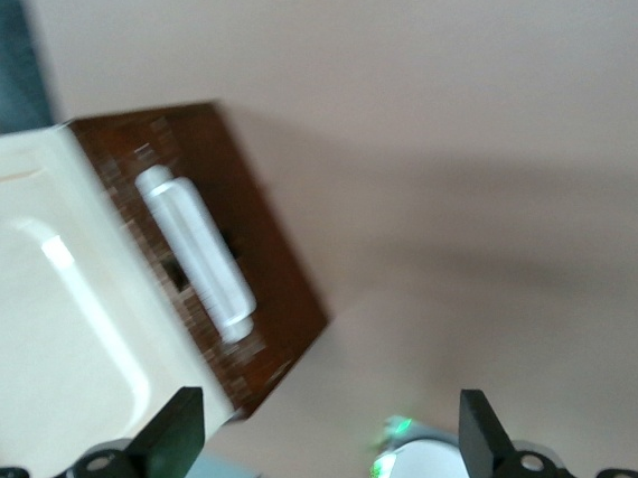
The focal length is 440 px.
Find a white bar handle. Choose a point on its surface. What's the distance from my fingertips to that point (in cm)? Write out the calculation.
Where the fingertips would meet: at (329, 373), depth ~ 16.3 cm
White bar handle: at (196, 255), depth ~ 46.7 cm
Ahead = object depth - fingertip depth = 46.7 - 16.3 = 30.4 cm
Right of the fingertips ~ -16.6 cm
Down from the fingertips ~ -2.9 cm
Total distance = sqrt(ahead**2 + right**2 + down**2) = sqrt(30.4**2 + (-16.6)**2 + (-2.9)**2) = 34.8 cm
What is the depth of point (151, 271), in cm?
43.6
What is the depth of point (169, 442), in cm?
11.8
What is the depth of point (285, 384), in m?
0.766
